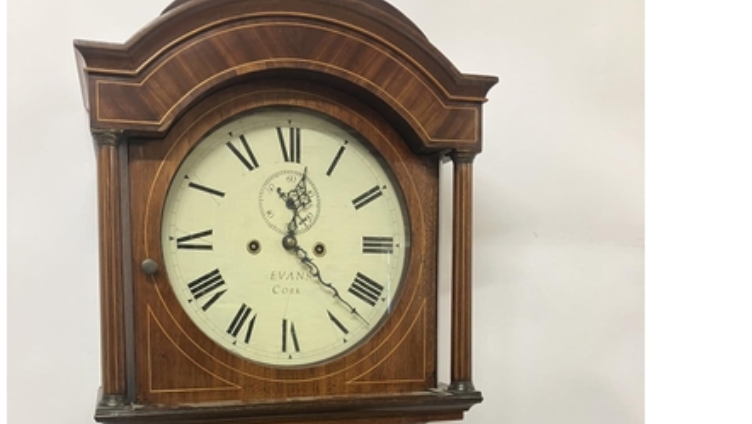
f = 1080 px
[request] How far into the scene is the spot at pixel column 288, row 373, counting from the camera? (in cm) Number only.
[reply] 136.9
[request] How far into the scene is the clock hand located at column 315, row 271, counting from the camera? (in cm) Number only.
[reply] 139.6
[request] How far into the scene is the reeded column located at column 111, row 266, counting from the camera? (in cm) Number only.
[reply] 129.1
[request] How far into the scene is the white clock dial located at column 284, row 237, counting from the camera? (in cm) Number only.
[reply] 138.3
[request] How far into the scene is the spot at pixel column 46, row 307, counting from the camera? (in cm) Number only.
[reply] 156.1
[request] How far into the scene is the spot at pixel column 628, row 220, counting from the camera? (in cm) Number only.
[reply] 183.0
